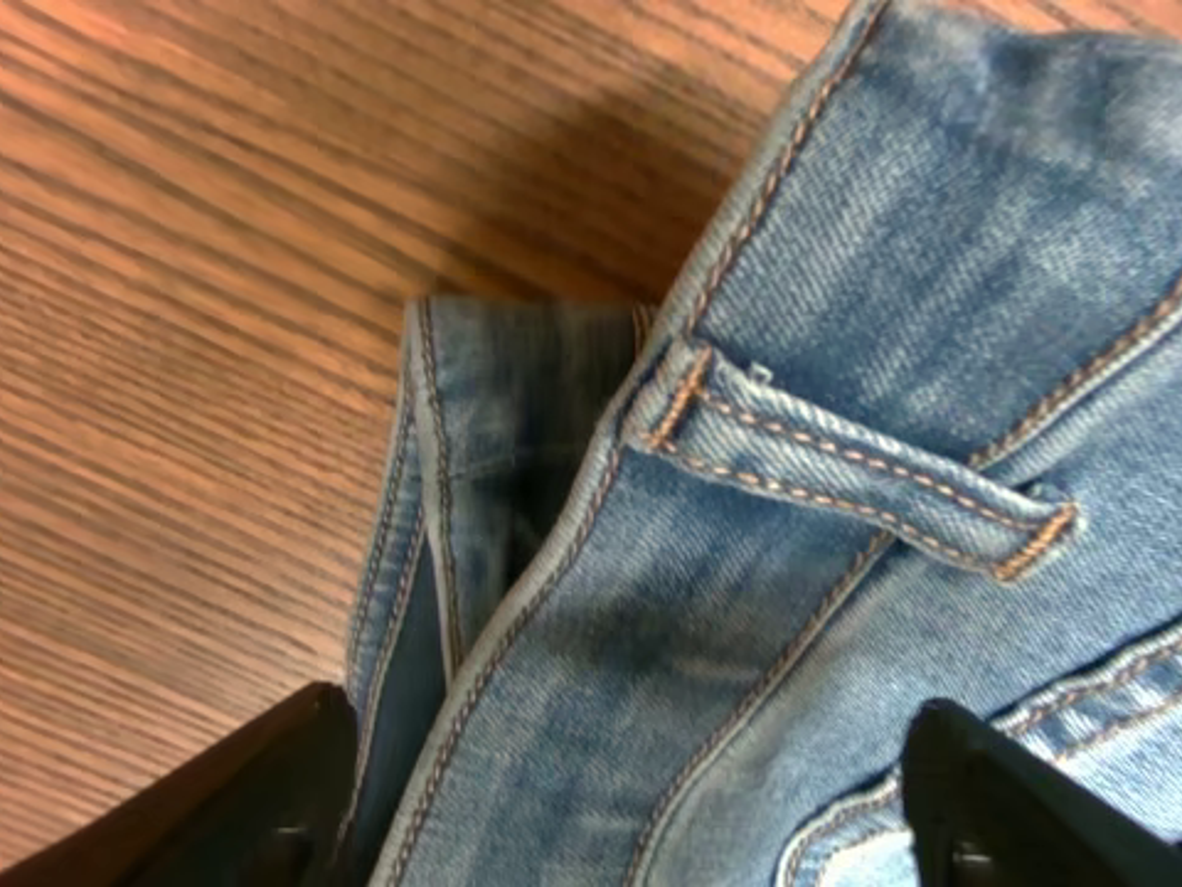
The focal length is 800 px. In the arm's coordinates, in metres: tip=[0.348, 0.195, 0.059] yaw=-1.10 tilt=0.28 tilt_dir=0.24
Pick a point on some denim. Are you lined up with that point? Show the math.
Denim: at (986, 459)
Going straight down, the gripper lands at: (621, 682)
Offset right in the picture ≈ 0.037 m
Offset up in the picture ≈ 0.035 m
Picture right, in the arm's axes = (cos(yaw), sin(yaw)) = (cos(-1.10), sin(-1.10)) = (0.454, -0.891)
Picture up, in the arm's axes = (-sin(yaw), cos(yaw)) = (0.891, 0.454)
Move = offset right × picture right + offset up × picture up = 0.037 × (0.454, -0.891) + 0.035 × (0.891, 0.454) = (0.048, -0.017) m
New position = tip + move = (0.348, 0.195) + (0.048, -0.017) = (0.396, 0.178) m
Length of the move = √(0.048² + (-0.017)²) = 0.051 m
Lined up (within 0.02 m)? 0.051 ≥ 0.02, so no
